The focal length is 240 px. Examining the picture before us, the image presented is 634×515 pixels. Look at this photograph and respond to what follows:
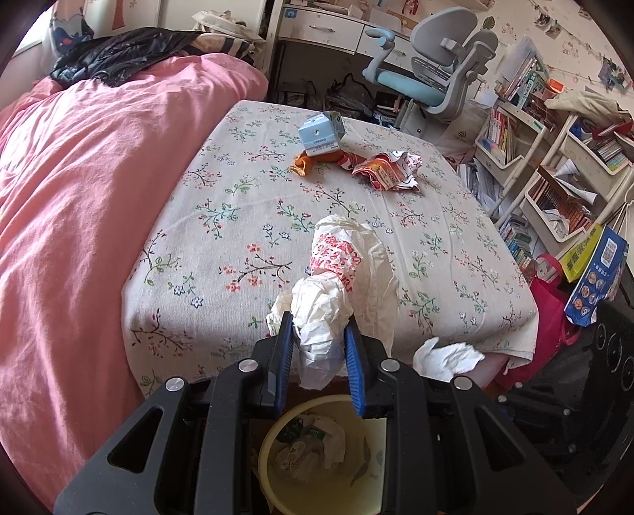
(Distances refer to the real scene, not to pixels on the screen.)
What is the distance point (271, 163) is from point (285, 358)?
281 mm

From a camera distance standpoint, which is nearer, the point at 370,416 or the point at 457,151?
the point at 370,416

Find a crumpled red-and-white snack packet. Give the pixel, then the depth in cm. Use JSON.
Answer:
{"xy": [386, 170], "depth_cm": 32.9}

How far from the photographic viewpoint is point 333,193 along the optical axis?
294mm

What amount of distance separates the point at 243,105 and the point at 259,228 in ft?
1.19

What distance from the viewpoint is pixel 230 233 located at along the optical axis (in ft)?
0.70

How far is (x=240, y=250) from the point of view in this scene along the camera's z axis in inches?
8.08

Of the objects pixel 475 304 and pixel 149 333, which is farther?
pixel 475 304

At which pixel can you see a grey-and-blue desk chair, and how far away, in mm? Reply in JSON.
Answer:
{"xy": [432, 75], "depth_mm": 668}

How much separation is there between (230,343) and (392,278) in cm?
12.5

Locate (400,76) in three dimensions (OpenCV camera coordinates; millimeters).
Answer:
(331, -711, 718)

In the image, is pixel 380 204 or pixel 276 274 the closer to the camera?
pixel 276 274

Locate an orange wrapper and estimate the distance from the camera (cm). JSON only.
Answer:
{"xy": [313, 161], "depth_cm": 30.9}

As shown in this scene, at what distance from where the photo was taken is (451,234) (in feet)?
0.99

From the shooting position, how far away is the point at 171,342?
0.548 feet

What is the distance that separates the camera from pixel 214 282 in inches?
7.01

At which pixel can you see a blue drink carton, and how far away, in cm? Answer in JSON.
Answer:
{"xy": [321, 133], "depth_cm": 28.1}

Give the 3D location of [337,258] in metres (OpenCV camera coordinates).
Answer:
(0.011, 0.000, 0.123)

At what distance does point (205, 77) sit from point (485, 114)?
3.746 feet

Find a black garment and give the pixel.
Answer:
[115,56]

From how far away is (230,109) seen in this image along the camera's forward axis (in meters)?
0.40

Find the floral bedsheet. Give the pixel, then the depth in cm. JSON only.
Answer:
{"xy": [246, 222], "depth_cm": 22.8}

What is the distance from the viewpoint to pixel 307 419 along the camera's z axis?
0.43 m
